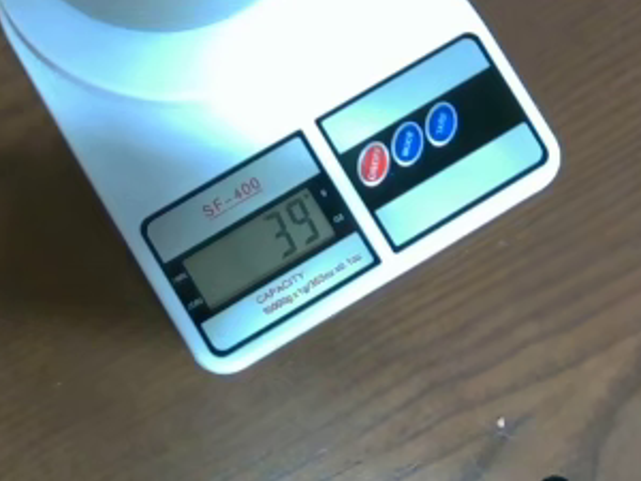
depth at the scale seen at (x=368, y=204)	10.0 inches
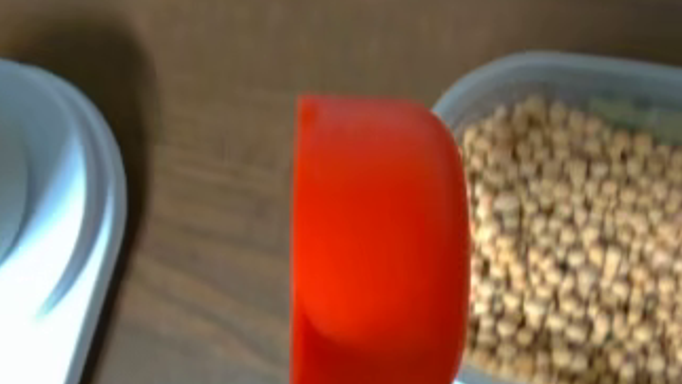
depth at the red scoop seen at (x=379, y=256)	3.7 inches
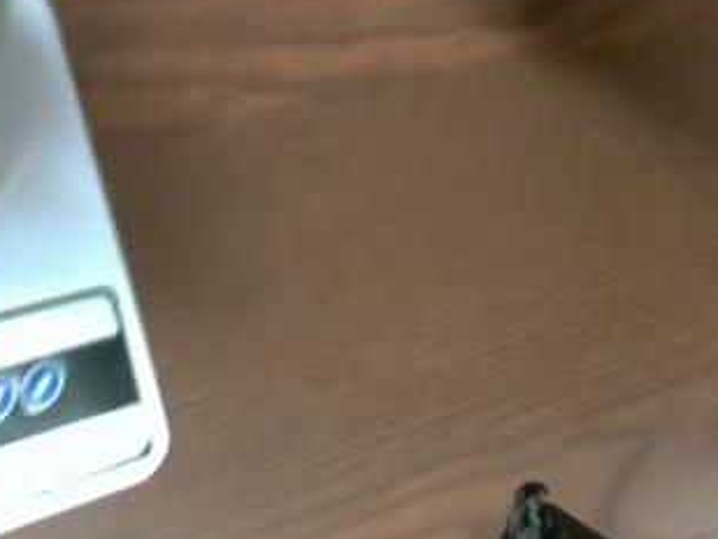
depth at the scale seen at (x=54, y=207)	8.6 inches
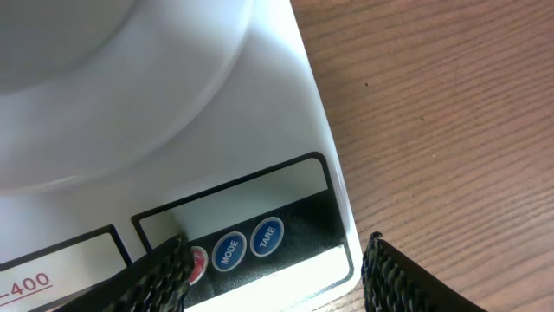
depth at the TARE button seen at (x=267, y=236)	4.0 inches
